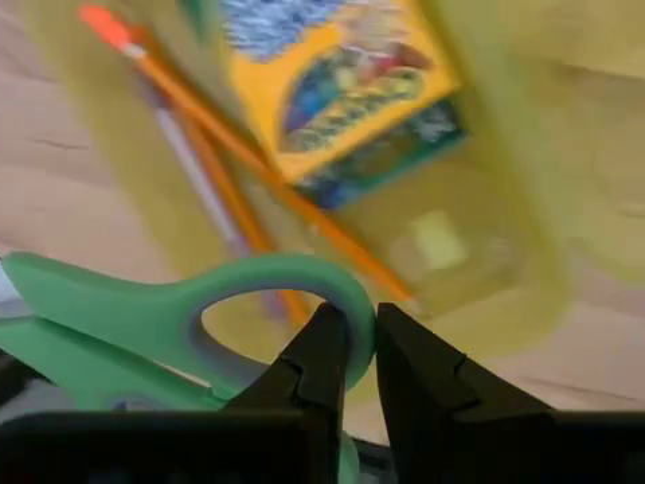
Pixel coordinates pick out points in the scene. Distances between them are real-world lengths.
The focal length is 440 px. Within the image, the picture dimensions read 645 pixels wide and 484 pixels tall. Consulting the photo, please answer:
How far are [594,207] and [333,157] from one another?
0.354ft

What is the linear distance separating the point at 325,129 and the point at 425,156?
4.6 cm

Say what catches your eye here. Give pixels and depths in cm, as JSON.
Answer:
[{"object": "green scissors", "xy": [164, 330], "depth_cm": 10.5}]

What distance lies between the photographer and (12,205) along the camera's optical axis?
0.234 m

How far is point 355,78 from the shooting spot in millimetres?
153

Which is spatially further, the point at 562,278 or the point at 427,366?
the point at 562,278

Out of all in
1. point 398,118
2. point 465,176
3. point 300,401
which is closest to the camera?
point 300,401

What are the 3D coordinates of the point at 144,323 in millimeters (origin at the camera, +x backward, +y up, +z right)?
(-105, -20, -43)

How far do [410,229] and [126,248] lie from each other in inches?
5.69

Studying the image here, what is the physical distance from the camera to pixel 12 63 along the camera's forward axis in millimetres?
212

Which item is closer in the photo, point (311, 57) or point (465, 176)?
point (311, 57)

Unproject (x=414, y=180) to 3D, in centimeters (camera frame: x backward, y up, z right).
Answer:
(-18.6, 2.6, 3.9)

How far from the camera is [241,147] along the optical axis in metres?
0.187

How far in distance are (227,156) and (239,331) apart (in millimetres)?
89

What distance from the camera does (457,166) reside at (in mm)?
181

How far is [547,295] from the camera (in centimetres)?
18.6

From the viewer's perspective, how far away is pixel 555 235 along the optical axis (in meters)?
0.181

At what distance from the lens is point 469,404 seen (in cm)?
6.0
